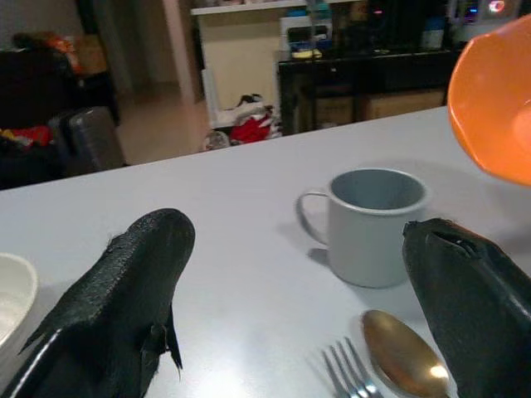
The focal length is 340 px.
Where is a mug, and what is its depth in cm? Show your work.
Location: (368, 224)
Endpoints: (326, 243), (423, 211)
Apparent span = sqrt((423 - 326)^2 + (243 - 211)^2) = 102 px
True span: about 8.0 cm
Distance = focal length * true span / apparent span = 340 * 8.0 / 102 = 26.7 cm
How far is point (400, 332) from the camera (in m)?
0.230
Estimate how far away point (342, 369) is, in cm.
22.5
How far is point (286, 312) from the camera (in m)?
0.277
